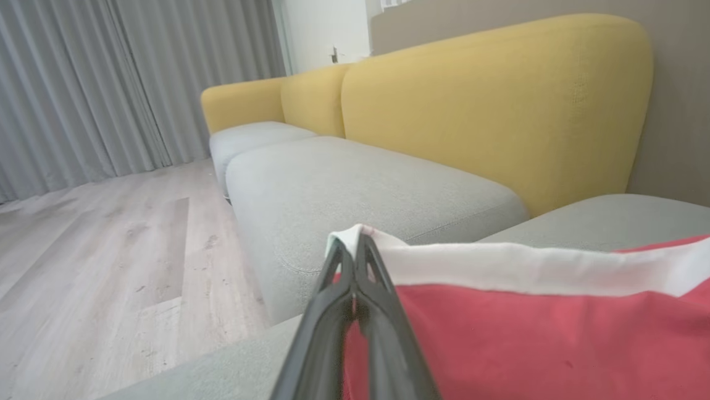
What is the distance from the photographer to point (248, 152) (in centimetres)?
134.2

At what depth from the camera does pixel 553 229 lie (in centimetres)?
43.9

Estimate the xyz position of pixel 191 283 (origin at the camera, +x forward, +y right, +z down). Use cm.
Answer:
(106.5, -59.4, 30.3)

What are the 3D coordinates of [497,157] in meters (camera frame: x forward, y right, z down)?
(0.760, 0.354, -0.103)

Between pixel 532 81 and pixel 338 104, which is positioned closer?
pixel 532 81

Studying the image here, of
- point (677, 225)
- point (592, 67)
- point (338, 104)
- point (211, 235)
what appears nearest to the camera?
point (677, 225)

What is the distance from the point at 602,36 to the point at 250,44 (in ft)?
10.761

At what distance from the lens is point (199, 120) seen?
3130mm

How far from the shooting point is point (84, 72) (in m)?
2.628

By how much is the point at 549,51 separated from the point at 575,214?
0.356 m

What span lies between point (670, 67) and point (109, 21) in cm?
368.2

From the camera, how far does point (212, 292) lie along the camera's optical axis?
100.7 cm

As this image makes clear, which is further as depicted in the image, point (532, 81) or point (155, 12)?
point (155, 12)

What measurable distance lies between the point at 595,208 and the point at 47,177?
3.940 metres

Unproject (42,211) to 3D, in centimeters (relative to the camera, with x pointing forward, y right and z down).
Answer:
(217.8, -238.2, 7.8)

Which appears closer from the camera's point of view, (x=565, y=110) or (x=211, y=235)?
(x=565, y=110)

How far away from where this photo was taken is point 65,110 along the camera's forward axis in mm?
2643

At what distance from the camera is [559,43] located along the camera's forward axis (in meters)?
0.612

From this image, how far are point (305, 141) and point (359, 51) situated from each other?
842mm

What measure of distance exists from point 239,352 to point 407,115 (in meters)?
0.934

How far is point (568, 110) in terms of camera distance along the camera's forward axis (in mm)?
609

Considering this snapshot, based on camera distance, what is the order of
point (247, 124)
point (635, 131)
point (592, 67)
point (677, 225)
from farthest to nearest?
point (247, 124)
point (635, 131)
point (592, 67)
point (677, 225)

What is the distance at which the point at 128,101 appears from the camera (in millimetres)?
2829
